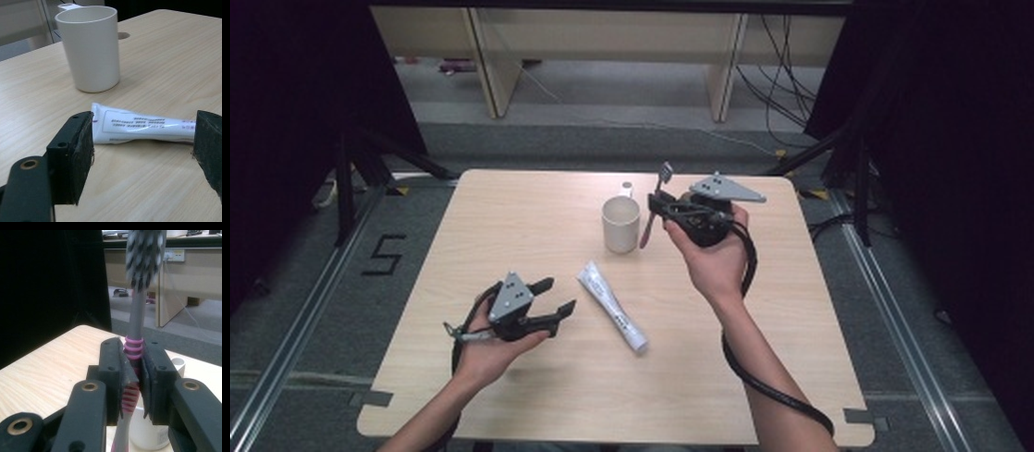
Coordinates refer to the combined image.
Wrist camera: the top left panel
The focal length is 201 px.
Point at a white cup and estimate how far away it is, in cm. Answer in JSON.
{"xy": [90, 46], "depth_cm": 23.5}
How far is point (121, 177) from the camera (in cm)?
17.8
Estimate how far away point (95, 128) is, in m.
0.209
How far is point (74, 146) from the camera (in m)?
0.074
